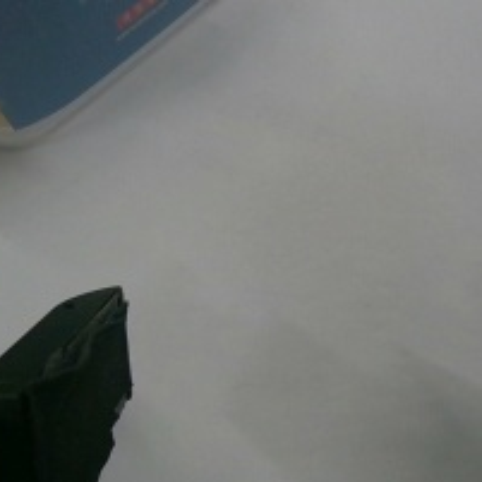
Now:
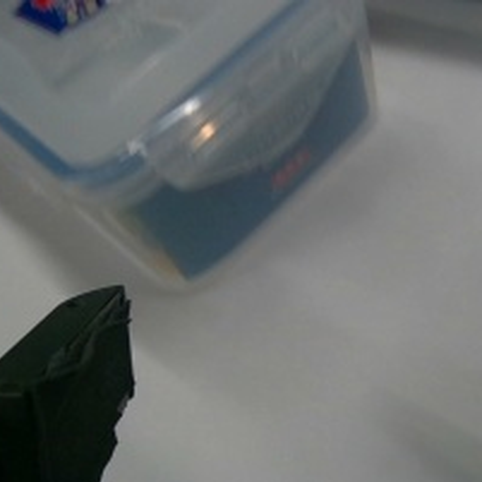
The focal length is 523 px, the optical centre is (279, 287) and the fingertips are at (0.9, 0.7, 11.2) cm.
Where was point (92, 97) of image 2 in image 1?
out of view
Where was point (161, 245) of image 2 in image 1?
out of view
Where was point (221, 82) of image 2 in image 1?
out of view
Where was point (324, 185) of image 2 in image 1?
[182, 41]
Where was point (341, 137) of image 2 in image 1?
out of view
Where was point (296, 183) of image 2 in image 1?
[147, 31]
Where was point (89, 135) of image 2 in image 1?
out of view
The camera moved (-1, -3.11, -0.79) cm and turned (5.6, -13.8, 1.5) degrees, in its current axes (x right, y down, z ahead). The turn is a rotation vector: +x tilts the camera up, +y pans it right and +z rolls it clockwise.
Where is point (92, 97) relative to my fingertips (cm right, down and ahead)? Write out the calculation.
Match in image 1: out of view, so can't triangulate
Depth by eye: about 15.7 cm
Right of the camera = (x - centre x) * depth / focal length = (92 - 279) * 15.7 / 523 = -5.6 cm
Down from the camera = (y - centre y) * depth / focal length = (97 - 287) * 15.7 / 523 = -5.7 cm
From the fingertips = (right, down, depth) - fingertips = (-5.6, -5.7, 15.7) - (0.9, 0.7, 11.2) = (-6.5, -6.4, 4.5) cm
Between the fingers? no
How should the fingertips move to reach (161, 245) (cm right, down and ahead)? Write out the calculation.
Match in image 1: out of view, so can't triangulate
Depth by eye: about 16.8 cm
Right of the camera = (x - centre x) * depth / focal length = (161 - 279) * 16.8 / 523 = -3.8 cm
Down from the camera = (y - centre y) * depth / focal length = (245 - 287) * 16.8 / 523 = -1.3 cm
From the fingertips = (right, down, depth) - fingertips = (-3.8, -1.3, 16.8) - (0.9, 0.7, 11.2) = (-4.7, -2.0, 5.6) cm
Between the fingers? no
